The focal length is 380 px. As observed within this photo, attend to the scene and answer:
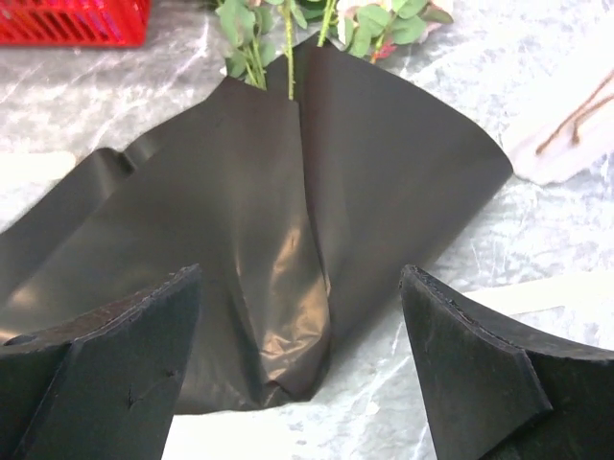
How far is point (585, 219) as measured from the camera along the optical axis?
38.2 centimetres

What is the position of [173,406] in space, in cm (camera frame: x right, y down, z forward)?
(-4.5, 5.7, 11.9)

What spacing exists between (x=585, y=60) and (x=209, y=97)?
333mm

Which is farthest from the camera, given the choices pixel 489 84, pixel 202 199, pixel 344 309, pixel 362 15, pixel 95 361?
pixel 489 84

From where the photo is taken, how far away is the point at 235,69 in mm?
426

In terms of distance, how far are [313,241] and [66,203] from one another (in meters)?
0.247

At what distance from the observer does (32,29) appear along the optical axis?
40.4cm

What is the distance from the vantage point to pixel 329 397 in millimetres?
326

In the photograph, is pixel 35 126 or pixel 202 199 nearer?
pixel 202 199

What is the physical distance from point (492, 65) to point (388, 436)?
16.33 inches

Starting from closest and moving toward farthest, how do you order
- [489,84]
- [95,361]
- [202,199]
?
[95,361], [202,199], [489,84]

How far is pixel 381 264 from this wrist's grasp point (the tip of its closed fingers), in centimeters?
15.9

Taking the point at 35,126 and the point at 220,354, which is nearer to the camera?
the point at 220,354

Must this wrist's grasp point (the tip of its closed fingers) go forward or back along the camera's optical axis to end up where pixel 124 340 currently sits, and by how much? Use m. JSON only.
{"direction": "back", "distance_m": 0.060}

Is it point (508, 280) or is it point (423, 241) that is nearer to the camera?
point (423, 241)

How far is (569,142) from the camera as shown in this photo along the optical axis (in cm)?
32.2

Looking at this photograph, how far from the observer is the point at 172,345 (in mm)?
118

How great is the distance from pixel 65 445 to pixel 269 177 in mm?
280

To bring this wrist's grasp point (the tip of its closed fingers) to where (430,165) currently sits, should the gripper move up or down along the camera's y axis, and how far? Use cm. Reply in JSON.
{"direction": "up", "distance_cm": 7.2}

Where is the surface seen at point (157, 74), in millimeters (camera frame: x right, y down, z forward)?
(-179, -176, 428)

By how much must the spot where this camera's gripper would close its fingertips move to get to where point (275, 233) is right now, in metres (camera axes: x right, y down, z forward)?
(-0.028, -0.014, 0.175)

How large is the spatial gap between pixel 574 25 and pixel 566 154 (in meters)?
0.241

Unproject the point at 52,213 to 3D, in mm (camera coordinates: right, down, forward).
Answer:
(-253, -14, 360)

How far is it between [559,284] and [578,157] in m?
0.120

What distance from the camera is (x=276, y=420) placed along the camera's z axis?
12.60 inches

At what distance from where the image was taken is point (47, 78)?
0.424 metres

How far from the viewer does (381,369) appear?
33.4cm
